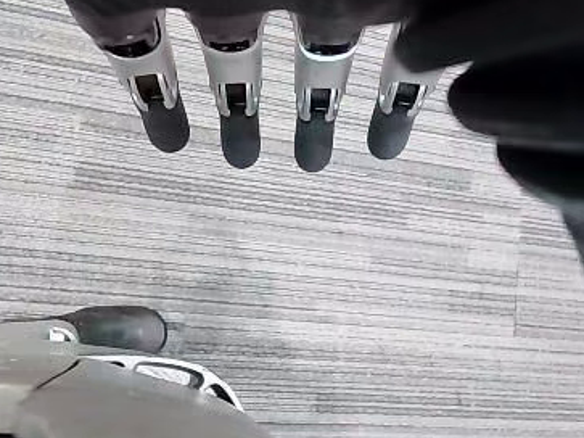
<question>Camera distance of the surface at (45, 50)?</question>
<answer>0.572 meters</answer>
<question>How far is the surface at (197, 0) from where the picture was taken?</question>
<answer>0.085 meters</answer>
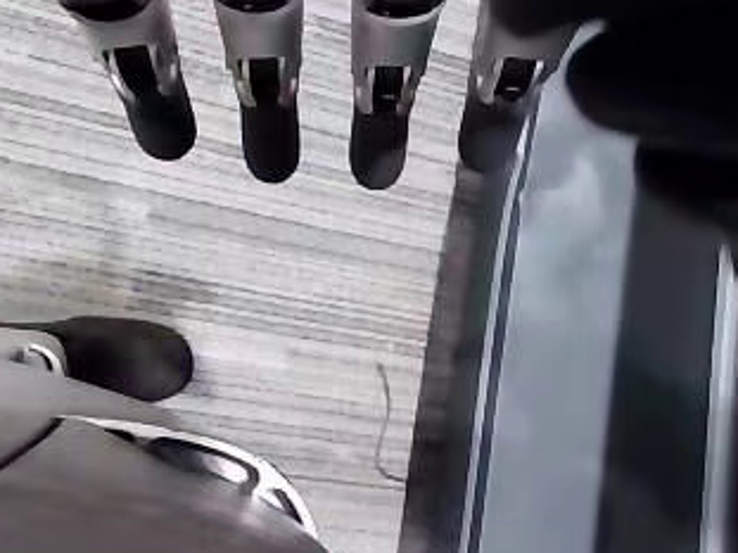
<question>Camera distance of the surface at (376, 243)?</question>
<answer>0.638 meters</answer>
<question>How far is the surface at (55, 195) from where the picture was taken?</question>
<answer>0.555 meters</answer>
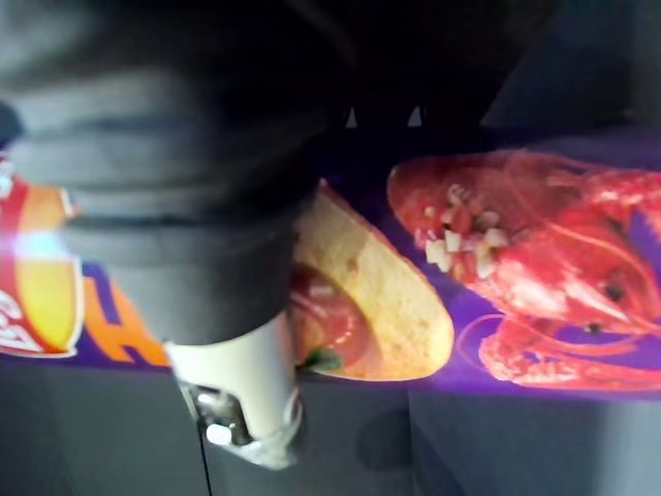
<question>Camera distance of the surface at (310, 276)?</question>
<answer>0.073 meters</answer>
<question>How far is the purple can at (496, 259) from where the picture was taken?</question>
<answer>0.067 meters</answer>
